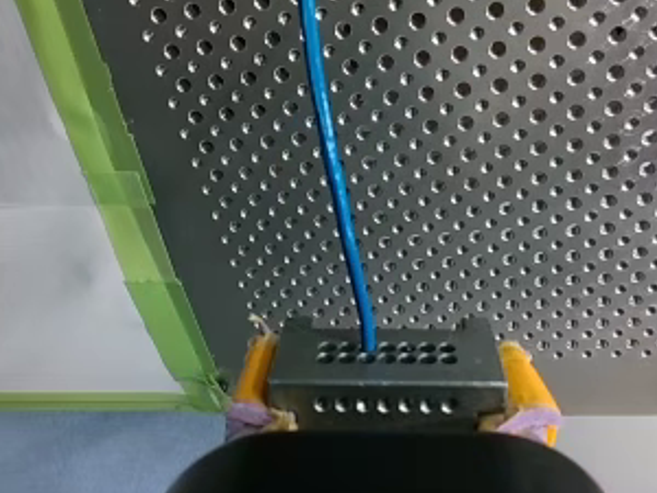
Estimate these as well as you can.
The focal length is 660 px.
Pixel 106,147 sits 43.3 centimetres from the camera.
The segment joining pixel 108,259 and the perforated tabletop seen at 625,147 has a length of 35.7 centimetres.
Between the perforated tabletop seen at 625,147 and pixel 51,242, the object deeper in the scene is pixel 51,242.
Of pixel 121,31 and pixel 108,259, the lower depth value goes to pixel 121,31.
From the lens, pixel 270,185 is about 42.6 centimetres away.
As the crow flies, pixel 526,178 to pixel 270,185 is 16.0 centimetres.
